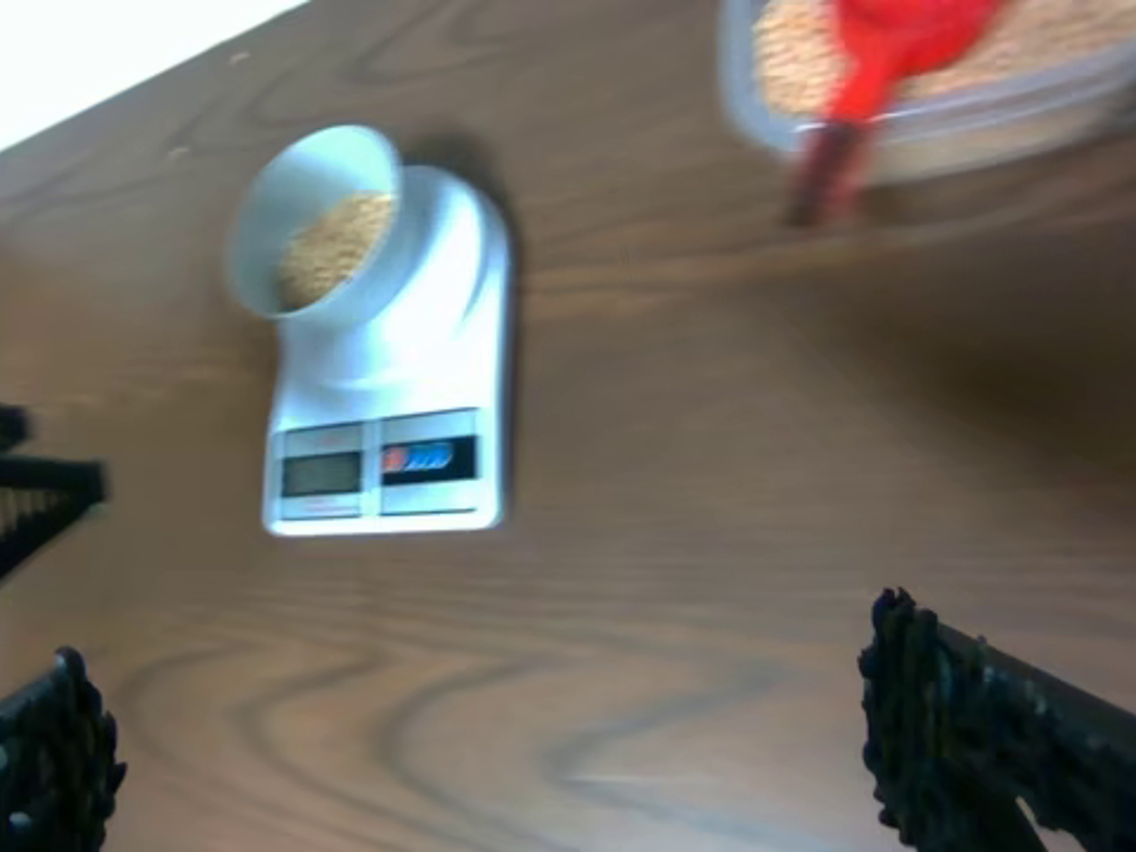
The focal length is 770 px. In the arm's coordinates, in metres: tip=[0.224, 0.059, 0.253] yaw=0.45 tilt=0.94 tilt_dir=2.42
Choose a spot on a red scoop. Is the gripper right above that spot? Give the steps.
Red scoop: at (905, 36)
Where the gripper would land: (773, 742)
Error right in the image: about 0.099 m
Error up in the image: about 0.250 m
Image right, in the arm's axes = (cos(yaw), sin(yaw)) = (cos(0.45), sin(0.45)) = (0.900, 0.435)
Image up, in the arm's axes = (-sin(yaw), cos(yaw)) = (-0.435, 0.900)
Move = error right * image right + error up * image up = 0.099 * (0.900, 0.435) + 0.250 * (-0.435, 0.900) = (-0.020, 0.268) m
Target = tip + move = (0.224, 0.059) + (-0.020, 0.268) = (0.204, 0.327) m
Distance to move = sqrt((-0.020)^2 + 0.268^2) = 0.269 m
Lined up (within 0.02 m)? 0.269 >= 0.02, so no
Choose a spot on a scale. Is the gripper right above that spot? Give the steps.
Scale: at (389, 405)
Where the gripper would land: (773, 742)
Error right in the image: about -0.175 m
Error up in the image: about 0.176 m
Image right, in the arm's axes = (cos(yaw), sin(yaw)) = (cos(0.45), sin(0.45)) = (0.900, 0.435)
Image up, in the arm's axes = (-sin(yaw), cos(yaw)) = (-0.435, 0.900)
Move = error right * image right + error up * image up = -0.175 * (0.900, 0.435) + 0.176 * (-0.435, 0.900) = (-0.234, 0.082) m
Target = tip + move = (0.224, 0.059) + (-0.234, 0.082) = (-0.010, 0.141) m
Distance to move = sqrt((-0.234)^2 + 0.082^2) = 0.248 m
Lined up (within 0.02 m)? 0.248 >= 0.02, so no
